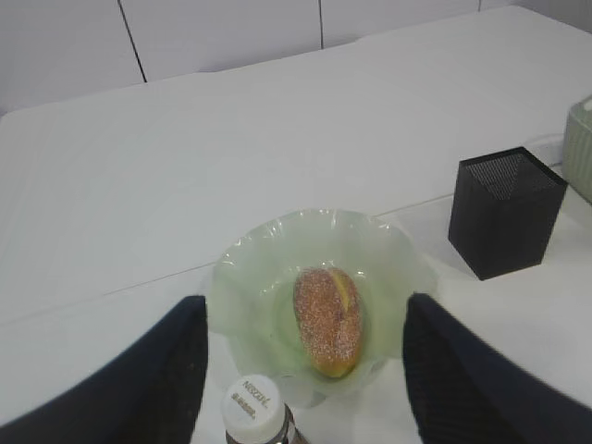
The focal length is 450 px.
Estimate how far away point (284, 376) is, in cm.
41.6
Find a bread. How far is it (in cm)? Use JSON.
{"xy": [327, 310], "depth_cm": 40.0}
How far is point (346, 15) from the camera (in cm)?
101.4
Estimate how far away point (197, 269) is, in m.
0.54
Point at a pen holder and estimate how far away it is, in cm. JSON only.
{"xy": [509, 196], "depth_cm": 43.4}
